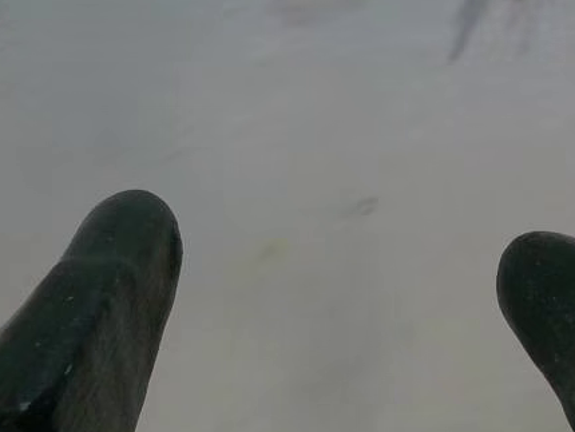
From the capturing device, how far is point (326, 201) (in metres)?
0.394

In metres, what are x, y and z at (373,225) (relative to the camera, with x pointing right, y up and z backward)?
(0.067, -0.007, -0.423)

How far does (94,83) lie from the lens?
0.955 feet

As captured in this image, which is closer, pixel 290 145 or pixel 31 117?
pixel 31 117

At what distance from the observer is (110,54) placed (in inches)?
11.25

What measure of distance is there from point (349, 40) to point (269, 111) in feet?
0.214

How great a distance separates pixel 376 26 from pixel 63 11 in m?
0.176

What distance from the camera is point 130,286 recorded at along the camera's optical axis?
0.075 meters

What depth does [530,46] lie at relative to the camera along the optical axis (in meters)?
0.380

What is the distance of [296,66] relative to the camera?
327mm

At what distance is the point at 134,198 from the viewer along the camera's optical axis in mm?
98

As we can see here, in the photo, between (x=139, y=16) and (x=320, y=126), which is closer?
(x=139, y=16)

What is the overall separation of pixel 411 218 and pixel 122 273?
38.0cm

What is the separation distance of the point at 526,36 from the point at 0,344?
396 mm

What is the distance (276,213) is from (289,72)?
10.2 cm

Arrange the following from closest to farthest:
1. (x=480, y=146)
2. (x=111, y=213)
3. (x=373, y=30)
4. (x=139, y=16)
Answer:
1. (x=111, y=213)
2. (x=139, y=16)
3. (x=373, y=30)
4. (x=480, y=146)

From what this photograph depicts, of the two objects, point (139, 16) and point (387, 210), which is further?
point (387, 210)

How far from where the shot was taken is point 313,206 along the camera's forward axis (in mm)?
392

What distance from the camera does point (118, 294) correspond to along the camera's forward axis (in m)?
0.071

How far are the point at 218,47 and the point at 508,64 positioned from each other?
21.3 cm

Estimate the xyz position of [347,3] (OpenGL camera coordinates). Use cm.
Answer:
(3.5, 12.5, -31.6)

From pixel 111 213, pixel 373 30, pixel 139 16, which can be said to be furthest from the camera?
pixel 373 30

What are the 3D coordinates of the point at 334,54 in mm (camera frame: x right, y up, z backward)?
(29, 99, -331)
